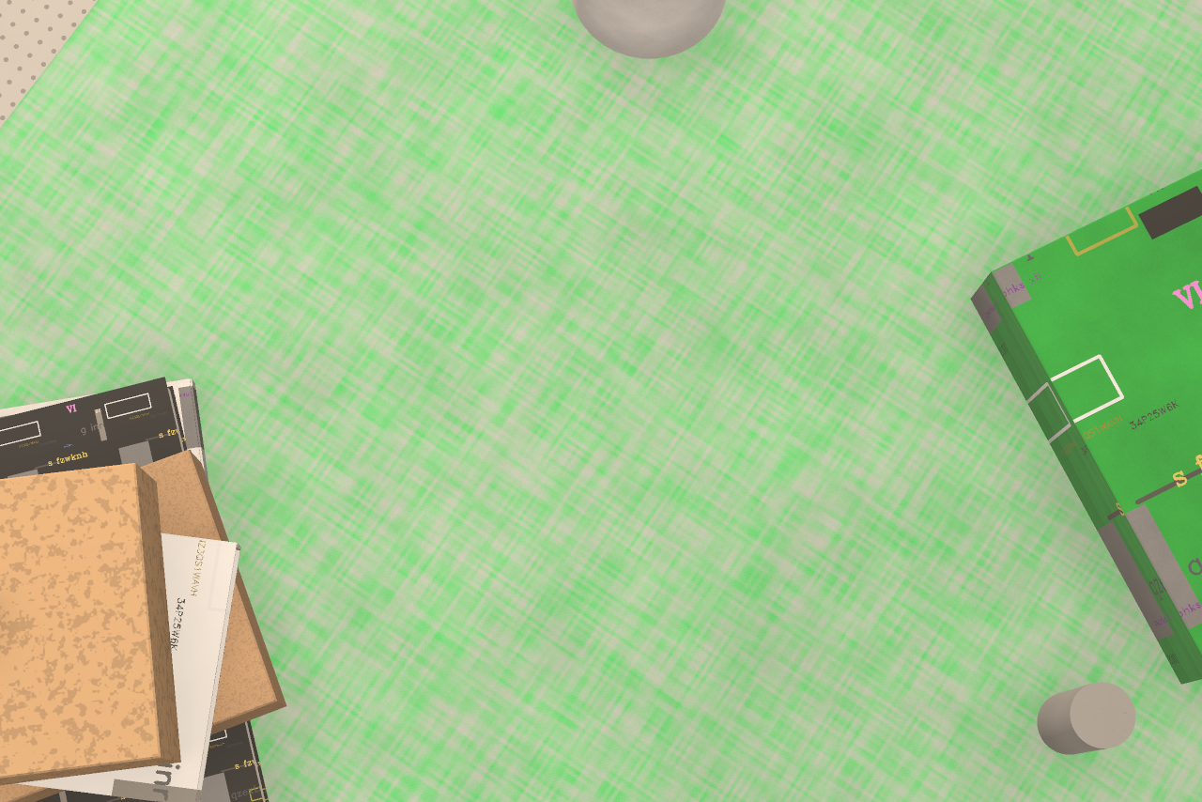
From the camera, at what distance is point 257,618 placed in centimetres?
103.3

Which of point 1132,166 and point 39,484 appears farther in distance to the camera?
point 1132,166

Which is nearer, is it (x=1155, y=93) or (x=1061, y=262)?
(x=1061, y=262)

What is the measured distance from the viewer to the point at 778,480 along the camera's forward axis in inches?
41.44

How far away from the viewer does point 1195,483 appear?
39.45 inches

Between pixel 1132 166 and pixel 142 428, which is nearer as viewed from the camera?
pixel 142 428

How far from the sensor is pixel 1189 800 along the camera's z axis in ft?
3.364

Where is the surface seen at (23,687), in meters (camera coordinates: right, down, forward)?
(-0.240, 0.119, 0.891)

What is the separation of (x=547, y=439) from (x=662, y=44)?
20.7 centimetres

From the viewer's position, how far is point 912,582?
3.425 ft

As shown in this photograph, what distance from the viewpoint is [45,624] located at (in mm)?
896

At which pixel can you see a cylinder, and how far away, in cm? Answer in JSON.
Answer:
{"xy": [1086, 718], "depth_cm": 96.5}

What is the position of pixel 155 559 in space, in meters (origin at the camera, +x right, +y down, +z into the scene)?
(-0.194, 0.069, 0.933)

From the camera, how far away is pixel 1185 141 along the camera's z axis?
43.02 inches

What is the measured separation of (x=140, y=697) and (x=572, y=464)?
0.257m

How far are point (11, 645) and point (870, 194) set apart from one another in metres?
0.473

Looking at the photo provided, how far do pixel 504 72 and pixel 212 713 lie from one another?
0.358m

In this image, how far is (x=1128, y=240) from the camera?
102.5 cm
